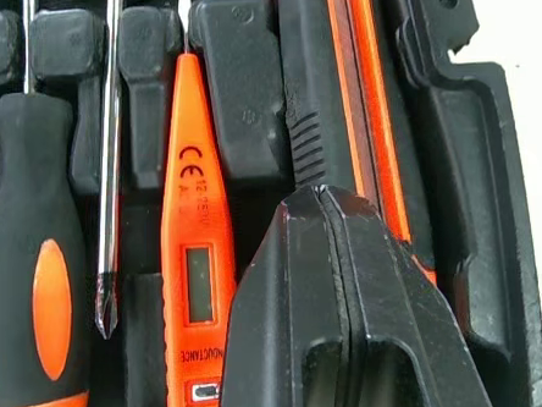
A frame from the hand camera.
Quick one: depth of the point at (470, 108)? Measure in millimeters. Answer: 118 millimeters
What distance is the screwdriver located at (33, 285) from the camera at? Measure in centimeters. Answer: 11.0 centimeters
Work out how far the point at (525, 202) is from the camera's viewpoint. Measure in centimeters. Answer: 10.9 centimeters
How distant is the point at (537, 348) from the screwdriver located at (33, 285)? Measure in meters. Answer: 0.111 meters
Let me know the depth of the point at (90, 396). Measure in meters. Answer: 0.116 meters
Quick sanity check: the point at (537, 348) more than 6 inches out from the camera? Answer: nope
